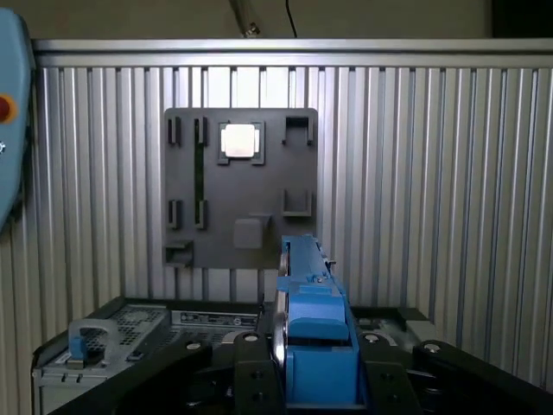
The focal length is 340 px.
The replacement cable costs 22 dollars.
Q1. Report the depth value at the point at (511, 23). In centimeters, please. Reply in plain English.
A1. Estimated at 112.2 cm.

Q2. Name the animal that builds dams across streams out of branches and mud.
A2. The beaver builds dams out of branches and mud.

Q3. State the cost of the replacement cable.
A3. The replacement cable costs 22 dollars.

Q4. In this image, which is closer: the spot @ (315, 364) or the point at (178, 293)? Reply in plain English.
A4. Closer: the spot @ (315, 364)

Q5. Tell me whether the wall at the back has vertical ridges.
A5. Yes, it does.

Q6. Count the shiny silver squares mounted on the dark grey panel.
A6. There is one shiny silver square on the panel.

Q7. Quick one: depth of the spot @ (310, 328)? In centimeters, please. Reply in plain English.
A7. Close to 10.1 cm.

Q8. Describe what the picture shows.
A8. A blue and black gripper points toward a dark grey panel with a silver square on it, in front of a ridged metal wall, with an open computer-like chassis below.

